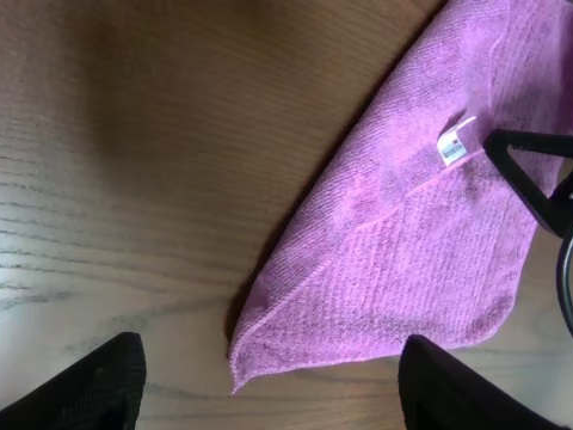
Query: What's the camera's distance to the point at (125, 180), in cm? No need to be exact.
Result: Depth: 18 cm.
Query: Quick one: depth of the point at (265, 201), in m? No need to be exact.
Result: I'd say 0.22 m.
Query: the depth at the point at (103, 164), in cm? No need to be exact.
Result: 18 cm, roughly.
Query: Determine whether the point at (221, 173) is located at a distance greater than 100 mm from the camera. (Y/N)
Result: Y
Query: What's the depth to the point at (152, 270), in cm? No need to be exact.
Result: The point at (152, 270) sits about 20 cm away.
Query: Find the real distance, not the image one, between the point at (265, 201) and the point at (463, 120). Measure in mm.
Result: It comes to 161 mm.
